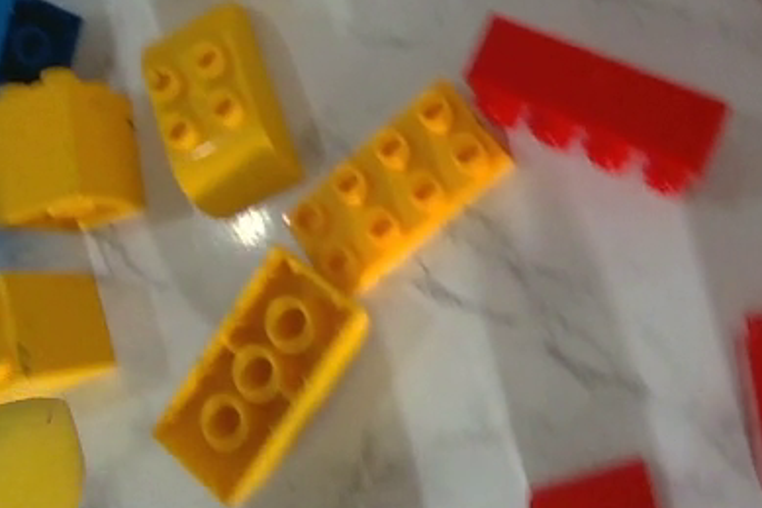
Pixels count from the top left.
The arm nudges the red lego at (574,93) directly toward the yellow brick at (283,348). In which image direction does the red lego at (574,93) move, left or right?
left
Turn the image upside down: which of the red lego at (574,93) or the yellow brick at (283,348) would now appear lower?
the red lego
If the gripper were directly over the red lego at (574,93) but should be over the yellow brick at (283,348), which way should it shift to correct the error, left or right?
left
